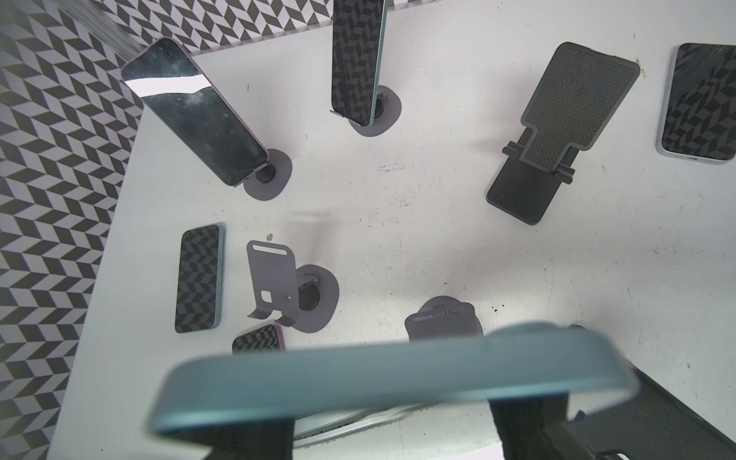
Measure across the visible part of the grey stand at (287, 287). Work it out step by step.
Actual size ≈ 11.3 cm
Opposite edges: (251, 277), (337, 301)
Size in pixels = √((337 − 251)² + (301 − 277)²) = 89 px
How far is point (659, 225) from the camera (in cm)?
29.6
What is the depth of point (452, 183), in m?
0.358
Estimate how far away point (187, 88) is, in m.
0.302
